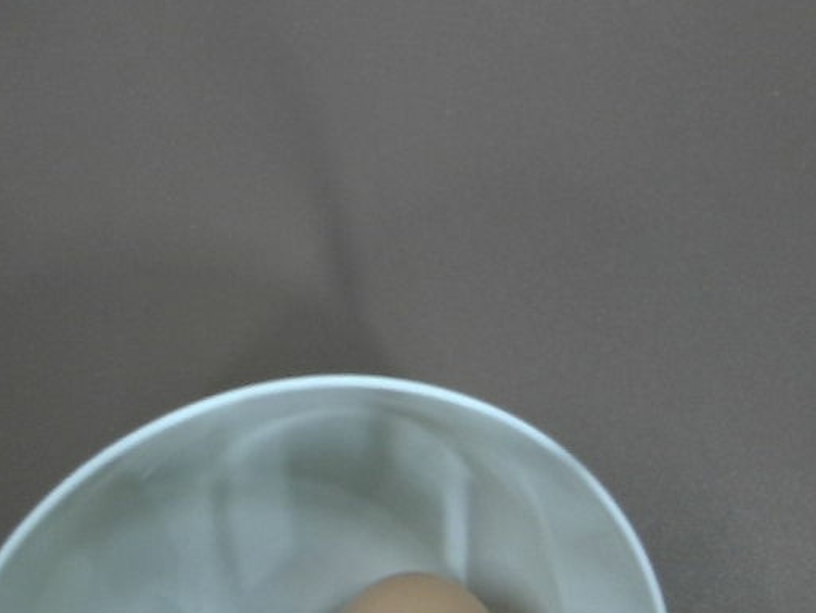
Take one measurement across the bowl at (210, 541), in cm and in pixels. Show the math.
Actual span: about 12.7 cm
Edge pixels: (21, 524), (628, 524)
Span in the image = 628 - 21 = 607 px
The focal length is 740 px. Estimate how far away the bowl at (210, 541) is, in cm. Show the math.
Distance from the camera = focal length * actual span / span in the image = 740 * 12.7 / 607 = 15.5 cm
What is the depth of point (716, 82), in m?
0.173
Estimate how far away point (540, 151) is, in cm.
17.2
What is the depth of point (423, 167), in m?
0.171
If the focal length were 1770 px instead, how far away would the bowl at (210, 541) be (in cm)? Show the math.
Distance from the camera = focal length * actual span / span in the image = 1770 * 12.7 / 607 = 37.0 cm
